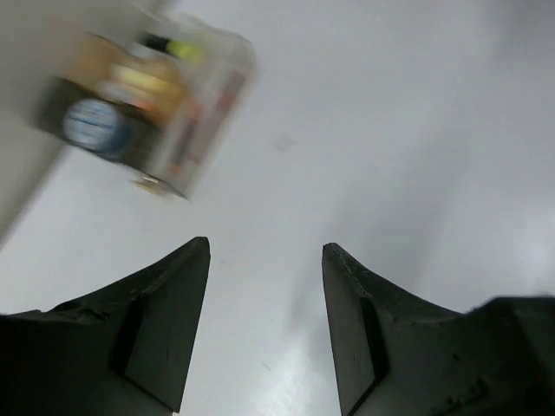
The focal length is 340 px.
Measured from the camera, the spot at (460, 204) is 40.2 centimeters away.
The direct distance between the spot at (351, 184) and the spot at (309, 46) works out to 23.2 centimeters.
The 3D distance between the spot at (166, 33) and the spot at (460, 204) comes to 51.9 centimeters.
